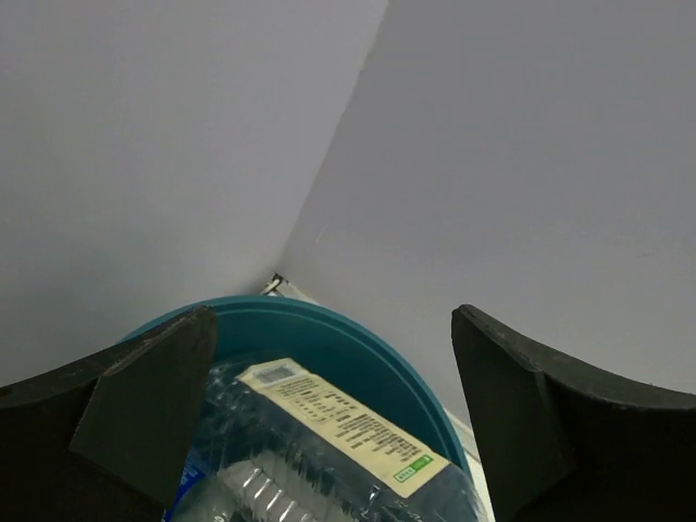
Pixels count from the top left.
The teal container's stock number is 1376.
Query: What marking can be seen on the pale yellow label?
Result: It has lines of small dark printed text and a small green mark near one end.
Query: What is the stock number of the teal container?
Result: 1376
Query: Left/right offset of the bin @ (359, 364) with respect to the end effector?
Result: Right 0.5 in
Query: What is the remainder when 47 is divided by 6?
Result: The remainder is 5.
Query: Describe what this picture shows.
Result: Two dark gripper fingers are over a round teal bin holding clear plastic packaging with a pale label, in the corner of plain grey walls.
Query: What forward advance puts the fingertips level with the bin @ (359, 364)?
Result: ~2.6 in
